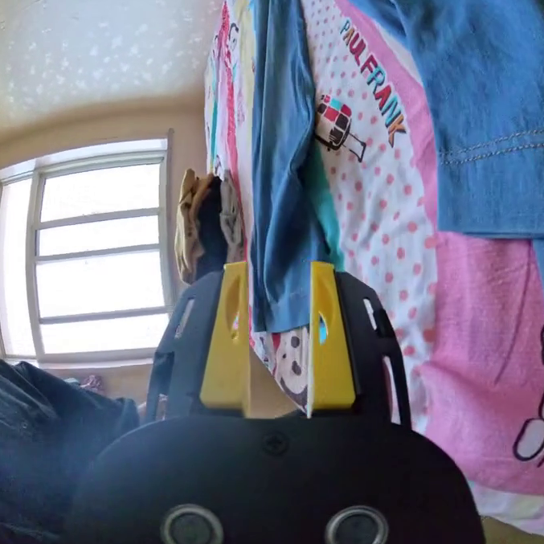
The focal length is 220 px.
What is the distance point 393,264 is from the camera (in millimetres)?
170

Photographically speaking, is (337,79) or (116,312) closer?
(337,79)

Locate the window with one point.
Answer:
[90,254]

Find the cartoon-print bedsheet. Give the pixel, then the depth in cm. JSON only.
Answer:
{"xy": [387, 214], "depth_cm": 17.2}

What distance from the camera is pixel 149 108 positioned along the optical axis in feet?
4.84

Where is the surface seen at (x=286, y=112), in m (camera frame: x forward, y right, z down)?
(0.289, 0.022, -0.240)

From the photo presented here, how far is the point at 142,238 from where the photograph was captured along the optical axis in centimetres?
165.6

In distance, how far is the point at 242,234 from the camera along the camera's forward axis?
59.5 cm

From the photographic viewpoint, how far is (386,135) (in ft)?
0.52

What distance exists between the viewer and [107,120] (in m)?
1.35

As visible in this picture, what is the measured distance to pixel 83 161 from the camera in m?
1.40

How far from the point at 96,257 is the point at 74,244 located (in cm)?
24.1

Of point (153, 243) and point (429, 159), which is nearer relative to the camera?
point (429, 159)

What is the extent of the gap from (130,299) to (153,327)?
11.68 inches

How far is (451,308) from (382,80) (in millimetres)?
200

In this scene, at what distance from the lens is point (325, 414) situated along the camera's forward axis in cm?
5.8

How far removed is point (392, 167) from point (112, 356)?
2035 millimetres

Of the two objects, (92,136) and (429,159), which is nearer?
(429,159)

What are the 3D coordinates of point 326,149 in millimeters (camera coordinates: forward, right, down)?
(235, 64, -143)

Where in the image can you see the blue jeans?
(516, 85)
